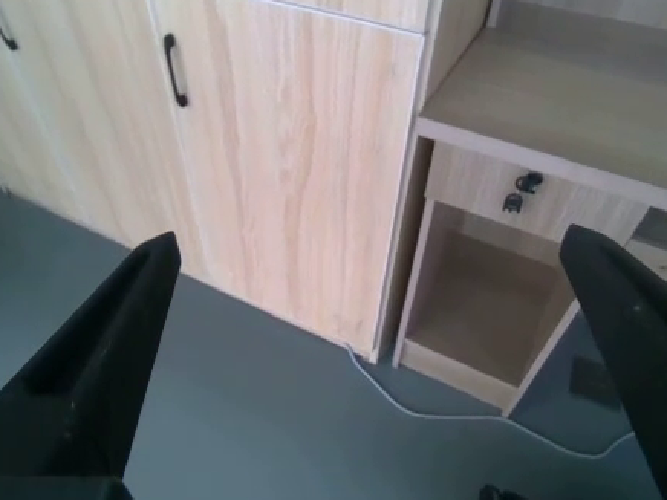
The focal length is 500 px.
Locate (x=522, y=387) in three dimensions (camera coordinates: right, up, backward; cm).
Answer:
(38.2, -28.2, -102.3)

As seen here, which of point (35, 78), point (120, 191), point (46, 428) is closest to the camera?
point (46, 428)

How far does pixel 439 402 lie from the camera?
1.135m

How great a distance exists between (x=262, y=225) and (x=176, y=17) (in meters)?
0.396

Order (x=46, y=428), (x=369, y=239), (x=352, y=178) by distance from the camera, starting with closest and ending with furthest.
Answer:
(x=46, y=428), (x=352, y=178), (x=369, y=239)

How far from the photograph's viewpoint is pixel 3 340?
3.852 ft

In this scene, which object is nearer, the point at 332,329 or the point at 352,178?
the point at 352,178

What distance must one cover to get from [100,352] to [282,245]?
932 mm

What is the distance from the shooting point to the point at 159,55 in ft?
2.734

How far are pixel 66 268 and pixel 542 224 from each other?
46.06 inches

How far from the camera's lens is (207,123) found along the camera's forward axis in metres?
0.884

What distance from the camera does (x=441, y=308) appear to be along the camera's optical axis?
3.818ft

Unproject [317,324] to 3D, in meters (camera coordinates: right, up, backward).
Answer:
(-0.039, -0.174, -1.145)

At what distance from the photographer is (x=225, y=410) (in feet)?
3.613

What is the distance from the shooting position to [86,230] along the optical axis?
139.4cm

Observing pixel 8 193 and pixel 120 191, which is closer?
pixel 120 191

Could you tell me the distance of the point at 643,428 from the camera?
0.323ft

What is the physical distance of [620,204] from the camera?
67.5cm

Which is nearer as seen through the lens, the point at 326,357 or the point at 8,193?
the point at 326,357

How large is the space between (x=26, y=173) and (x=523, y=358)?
1305 mm

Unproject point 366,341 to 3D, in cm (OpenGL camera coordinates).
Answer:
(7.0, -20.5, -110.8)

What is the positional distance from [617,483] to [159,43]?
3.976 feet

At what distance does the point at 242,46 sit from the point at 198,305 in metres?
0.716
